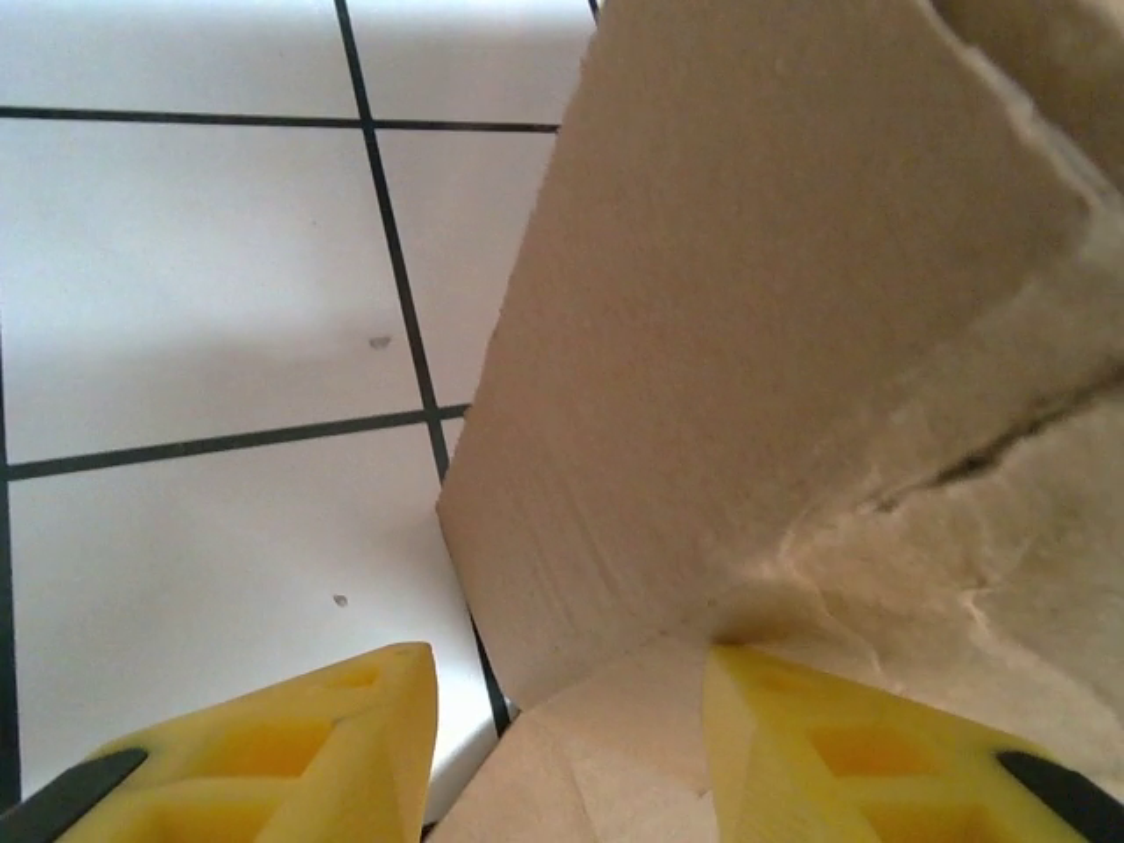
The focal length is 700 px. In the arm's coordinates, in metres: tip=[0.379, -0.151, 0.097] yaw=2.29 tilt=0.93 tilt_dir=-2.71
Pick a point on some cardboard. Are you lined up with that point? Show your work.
Cardboard: at (798, 413)
Spot straight below the gripper: (442, 701)
Gap right in the picture ≈ 0.008 m
Gap up in the picture ≈ 0.022 m
Picture right, in the arm's axes = (cos(yaw), sin(yaw)) = (cos(2.29), sin(2.29)) = (-0.659, 0.752)
Picture up, in the arm's axes = (-sin(yaw), cos(yaw)) = (-0.752, -0.659)
Move = gap right × picture right + gap up × picture up = 0.008 × (-0.659, 0.752) + 0.022 × (-0.752, -0.659) = (-0.022, -0.008) m
Goal = tip + move = (0.379, -0.151) + (-0.022, -0.008) = (0.357, -0.159) m
Distance to move = √((-0.022)² + (-0.008)²) = 0.023 m
Lined up (within 0.02 m)? 0.023 ≥ 0.02, so no
